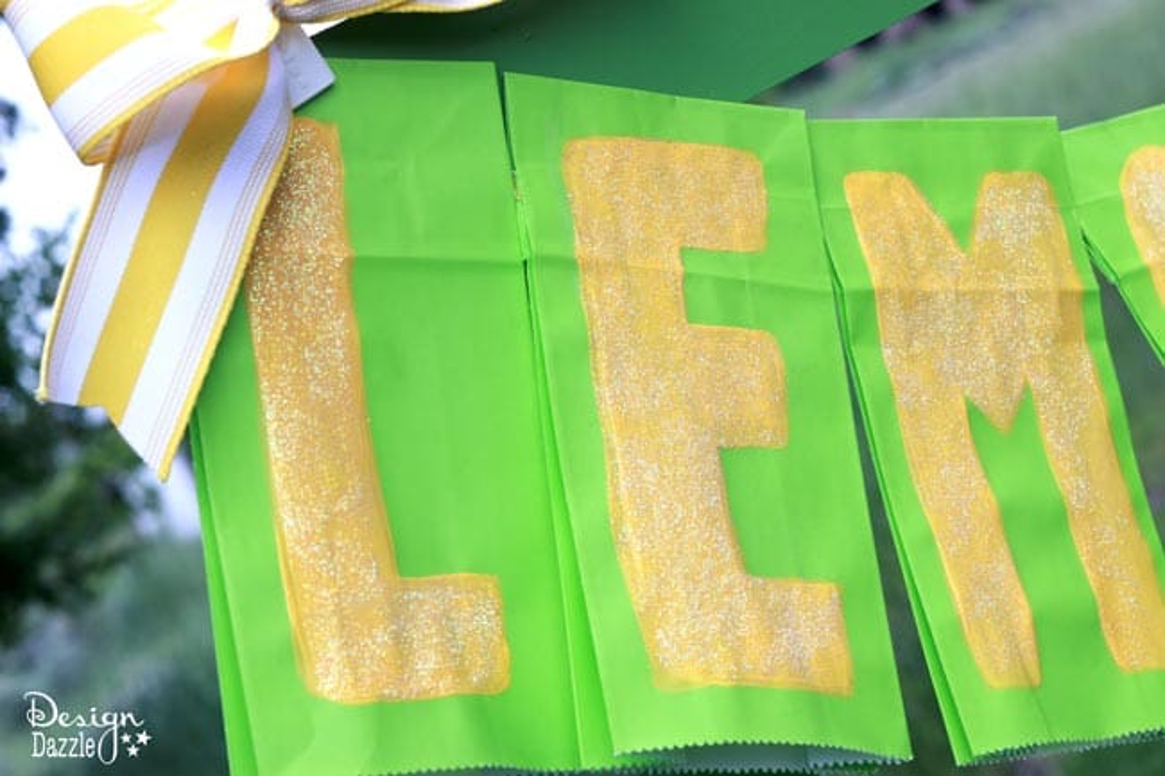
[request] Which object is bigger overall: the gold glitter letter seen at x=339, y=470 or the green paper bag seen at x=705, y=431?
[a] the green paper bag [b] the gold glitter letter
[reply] a
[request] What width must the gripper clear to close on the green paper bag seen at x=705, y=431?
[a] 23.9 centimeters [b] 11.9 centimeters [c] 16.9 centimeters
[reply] b
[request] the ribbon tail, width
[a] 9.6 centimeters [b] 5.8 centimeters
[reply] b
